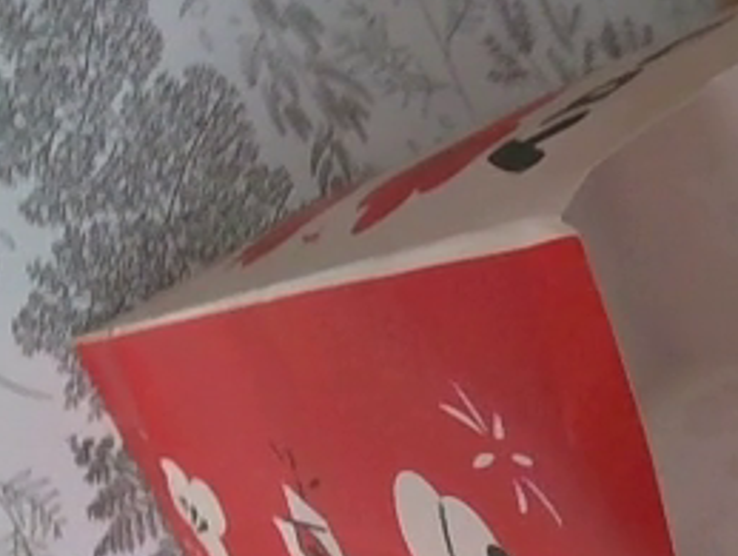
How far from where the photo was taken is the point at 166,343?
261 millimetres

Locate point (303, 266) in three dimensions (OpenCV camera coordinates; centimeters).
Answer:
(-1.1, -0.2, 18.8)

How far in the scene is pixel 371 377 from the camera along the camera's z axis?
6.69 inches

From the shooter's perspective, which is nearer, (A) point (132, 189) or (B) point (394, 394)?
(B) point (394, 394)

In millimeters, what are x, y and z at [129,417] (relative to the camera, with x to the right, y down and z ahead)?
(-69, 41, 331)

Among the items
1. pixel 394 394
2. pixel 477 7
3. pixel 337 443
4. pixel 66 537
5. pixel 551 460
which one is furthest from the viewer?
pixel 477 7

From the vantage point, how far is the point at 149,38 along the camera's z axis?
0.370 meters

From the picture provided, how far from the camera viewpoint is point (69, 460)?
351 millimetres

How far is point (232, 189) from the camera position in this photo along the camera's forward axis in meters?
0.378

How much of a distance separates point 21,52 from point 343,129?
0.344 ft

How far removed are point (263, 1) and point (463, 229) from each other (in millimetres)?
272

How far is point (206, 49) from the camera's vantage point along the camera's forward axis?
0.377m

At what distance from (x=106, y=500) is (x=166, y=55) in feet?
0.468

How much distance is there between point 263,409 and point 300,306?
0.047m

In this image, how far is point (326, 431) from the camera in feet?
0.651

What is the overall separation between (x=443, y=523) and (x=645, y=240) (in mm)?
267

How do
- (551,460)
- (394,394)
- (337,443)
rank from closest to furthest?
(551,460) < (394,394) < (337,443)

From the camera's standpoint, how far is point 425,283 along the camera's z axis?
0.141 m

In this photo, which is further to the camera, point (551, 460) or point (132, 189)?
point (132, 189)

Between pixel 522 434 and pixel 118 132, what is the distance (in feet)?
0.840

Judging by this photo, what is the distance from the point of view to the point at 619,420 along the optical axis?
11.8 centimetres

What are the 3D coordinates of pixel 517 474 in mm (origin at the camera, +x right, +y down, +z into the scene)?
(19, 26, 142)
